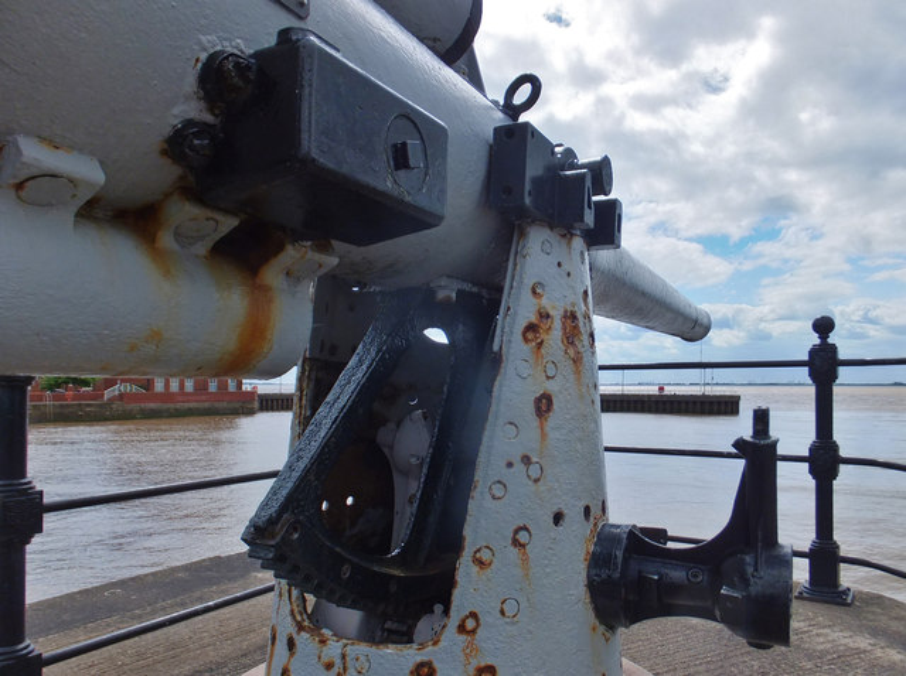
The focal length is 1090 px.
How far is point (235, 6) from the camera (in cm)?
184.6
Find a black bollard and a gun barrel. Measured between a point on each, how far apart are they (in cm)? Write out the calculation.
Black bollard: pixel (823, 475), depth ≈ 420.2 cm
Gun barrel: pixel (643, 297), depth ≈ 349.7 cm
Offset across the image ≈ 105.2 cm
Depth offset = 420.2 - 349.7 = 70.5 cm
Distance = sqrt(offset across the image^2 + depth offset^2) = sqrt(105.2^2 + 70.5^2) = 126.6 cm
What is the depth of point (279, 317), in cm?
200.8
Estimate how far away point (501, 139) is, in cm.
245.6
